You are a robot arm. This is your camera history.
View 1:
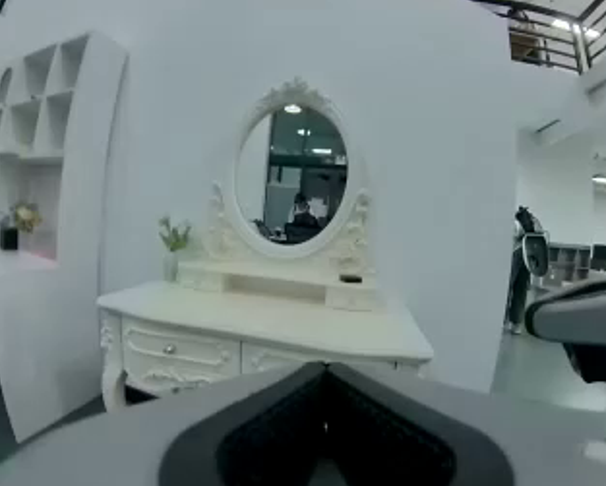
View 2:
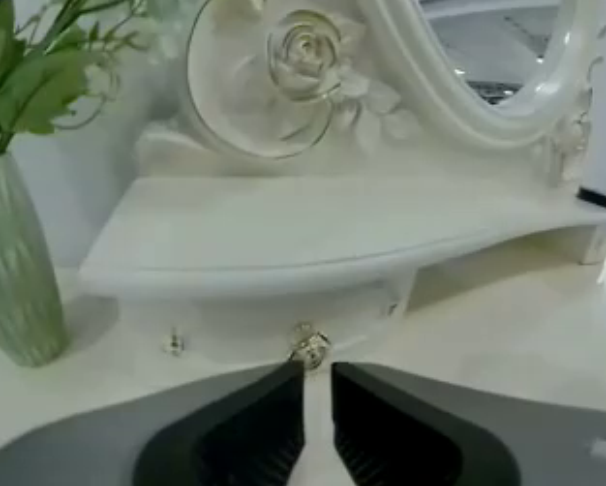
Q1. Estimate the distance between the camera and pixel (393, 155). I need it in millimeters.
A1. 274 millimeters

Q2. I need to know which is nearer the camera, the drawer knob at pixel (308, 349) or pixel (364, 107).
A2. the drawer knob at pixel (308, 349)

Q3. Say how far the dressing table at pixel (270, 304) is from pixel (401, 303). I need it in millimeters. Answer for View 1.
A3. 514 millimeters

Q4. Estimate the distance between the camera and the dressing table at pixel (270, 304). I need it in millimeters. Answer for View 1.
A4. 1018 millimeters

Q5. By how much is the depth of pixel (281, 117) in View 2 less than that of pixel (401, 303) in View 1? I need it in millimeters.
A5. 896 millimeters

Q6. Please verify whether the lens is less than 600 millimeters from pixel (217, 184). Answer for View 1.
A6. no

